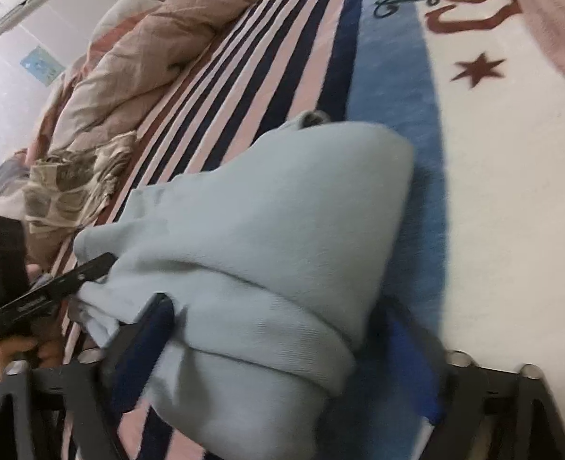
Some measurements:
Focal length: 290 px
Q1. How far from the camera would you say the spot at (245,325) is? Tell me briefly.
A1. Roughly 9.2 cm from the viewpoint.

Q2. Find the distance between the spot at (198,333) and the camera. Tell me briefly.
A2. 10.1 cm or so.

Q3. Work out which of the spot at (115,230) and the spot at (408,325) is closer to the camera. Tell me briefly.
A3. the spot at (408,325)

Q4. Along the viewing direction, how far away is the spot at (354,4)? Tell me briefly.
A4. 29.1 cm or so.

